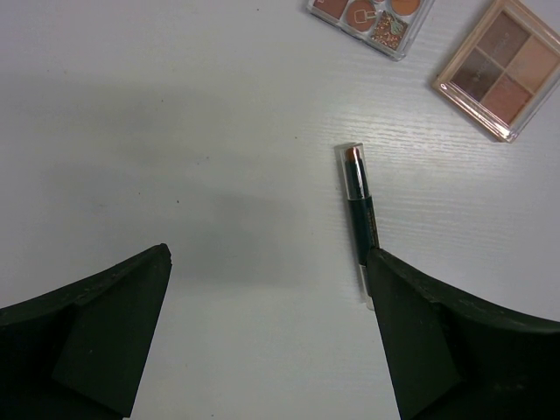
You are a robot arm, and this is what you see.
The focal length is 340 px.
**Do we move right or left to line up with the brown four-pan palette located at 500,76?
A. right
B. left**
A.

**How far must the jaws travel forward to reach the level of the brown four-pan palette located at 500,76?
A. 12.9 cm
B. 21.5 cm**
A.

